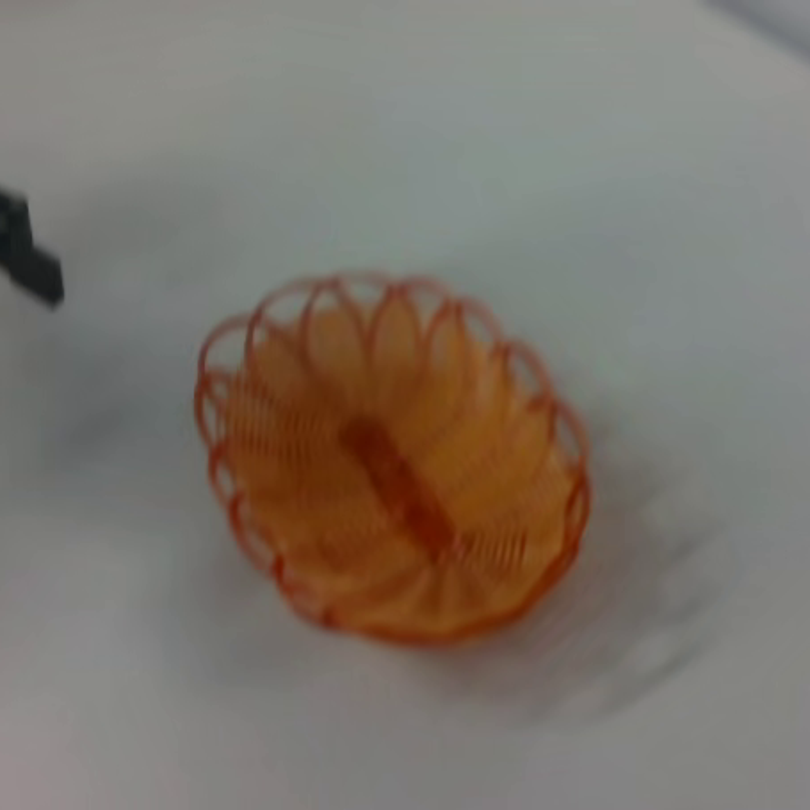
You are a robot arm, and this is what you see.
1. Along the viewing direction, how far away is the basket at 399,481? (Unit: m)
Depth: 0.417 metres.
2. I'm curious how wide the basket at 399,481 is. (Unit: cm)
I'd say 13.8 centimetres.
